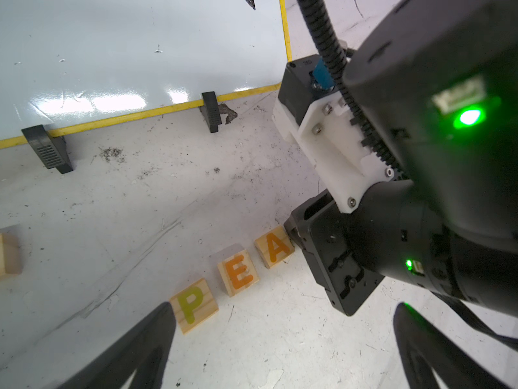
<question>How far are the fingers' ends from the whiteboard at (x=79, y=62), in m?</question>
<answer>about 0.243 meters</answer>
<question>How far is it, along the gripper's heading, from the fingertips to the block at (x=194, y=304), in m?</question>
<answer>about 0.059 meters</answer>
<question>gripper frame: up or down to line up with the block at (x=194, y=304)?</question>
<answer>down</answer>
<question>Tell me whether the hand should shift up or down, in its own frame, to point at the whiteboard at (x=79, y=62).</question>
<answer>up</answer>
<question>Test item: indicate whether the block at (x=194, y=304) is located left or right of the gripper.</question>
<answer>left</answer>
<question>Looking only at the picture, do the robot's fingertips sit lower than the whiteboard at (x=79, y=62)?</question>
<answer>yes</answer>
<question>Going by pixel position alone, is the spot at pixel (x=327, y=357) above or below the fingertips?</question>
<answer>below</answer>
